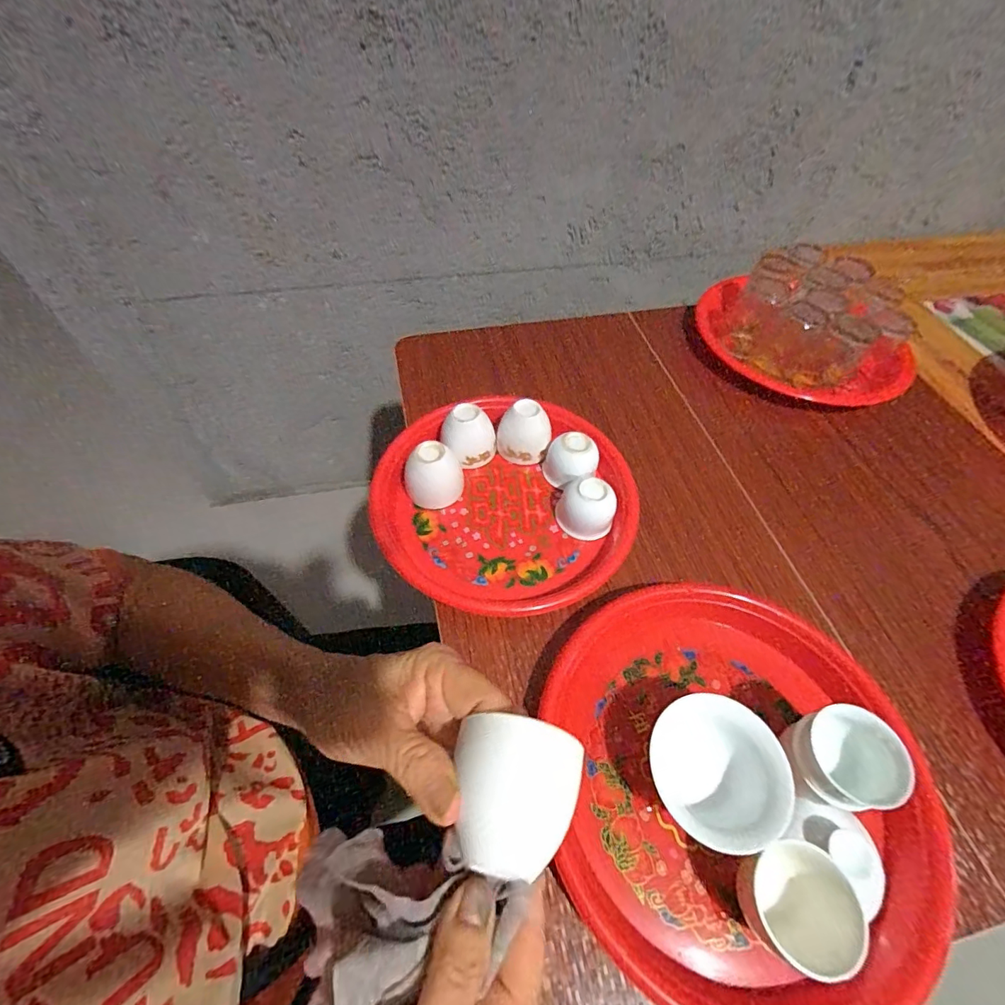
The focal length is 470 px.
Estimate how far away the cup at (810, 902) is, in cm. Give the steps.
Edges: (760, 853), (856, 975)
Real size ≈ 9.1 cm
Apparent size = sqrt((856 - 760)^2 + (975 - 853)^2) = 155 px
Depth = focal length * real size / apparent size = 470 * 9.1 / 155 = 27.6 cm
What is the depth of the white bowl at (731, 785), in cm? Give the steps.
Edges: (723, 696), (723, 854)
Real size ≈ 10.4 cm
Apparent size = 854 - 696 = 158 px
Depth = focal length * real size / apparent size = 470 * 10.4 / 158 = 30.9 cm
